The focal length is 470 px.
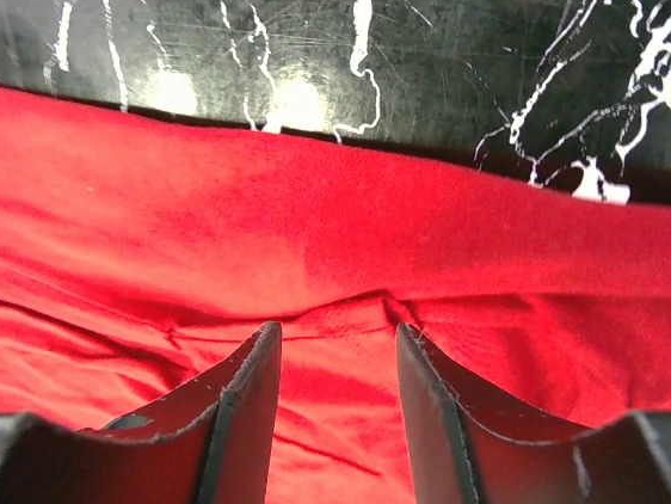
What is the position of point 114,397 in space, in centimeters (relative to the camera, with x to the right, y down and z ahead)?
(-13.6, 8.9, 28.4)

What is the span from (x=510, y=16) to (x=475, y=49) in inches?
0.52

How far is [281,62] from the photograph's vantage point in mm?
173

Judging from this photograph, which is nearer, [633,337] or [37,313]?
[633,337]

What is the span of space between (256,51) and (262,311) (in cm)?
10.2

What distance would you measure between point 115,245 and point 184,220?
0.048 m

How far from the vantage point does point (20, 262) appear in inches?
10.40

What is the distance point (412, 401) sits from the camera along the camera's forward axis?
0.117 metres

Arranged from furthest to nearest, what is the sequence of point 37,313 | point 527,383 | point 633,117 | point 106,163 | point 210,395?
point 37,313 > point 106,163 > point 527,383 > point 633,117 > point 210,395

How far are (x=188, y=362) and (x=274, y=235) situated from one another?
0.344ft

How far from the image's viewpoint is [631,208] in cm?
13.4

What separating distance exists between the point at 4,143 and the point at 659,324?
29.2 cm

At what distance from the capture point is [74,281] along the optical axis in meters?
0.253

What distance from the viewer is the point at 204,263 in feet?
0.663

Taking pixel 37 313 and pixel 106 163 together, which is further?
pixel 37 313

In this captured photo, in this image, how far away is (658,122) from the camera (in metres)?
0.140

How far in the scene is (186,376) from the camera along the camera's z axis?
0.827 ft

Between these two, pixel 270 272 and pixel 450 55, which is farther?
pixel 270 272

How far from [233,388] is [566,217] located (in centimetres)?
10.9

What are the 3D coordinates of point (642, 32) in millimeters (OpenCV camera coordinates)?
(88, -62, 133)

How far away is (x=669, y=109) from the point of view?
138 mm

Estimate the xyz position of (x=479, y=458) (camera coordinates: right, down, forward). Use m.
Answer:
(0.019, 0.027, 0.061)

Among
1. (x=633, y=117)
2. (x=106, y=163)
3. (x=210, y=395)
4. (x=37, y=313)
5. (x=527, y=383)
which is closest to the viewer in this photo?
(x=210, y=395)
